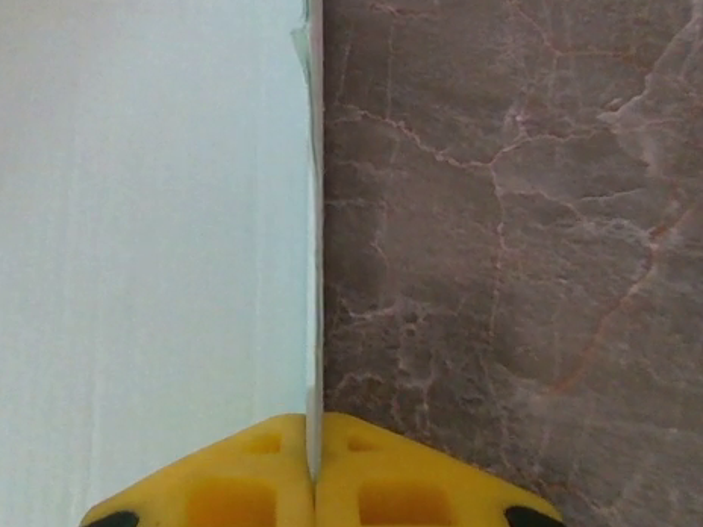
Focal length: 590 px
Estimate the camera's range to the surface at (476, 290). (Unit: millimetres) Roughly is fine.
113

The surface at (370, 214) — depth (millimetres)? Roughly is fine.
117

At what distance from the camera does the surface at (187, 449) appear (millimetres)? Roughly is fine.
115

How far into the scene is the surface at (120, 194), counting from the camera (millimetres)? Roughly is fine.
122

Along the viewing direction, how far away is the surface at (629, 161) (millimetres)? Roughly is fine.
112

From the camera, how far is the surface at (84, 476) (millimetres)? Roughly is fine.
116

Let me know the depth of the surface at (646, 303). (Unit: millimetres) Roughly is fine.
109

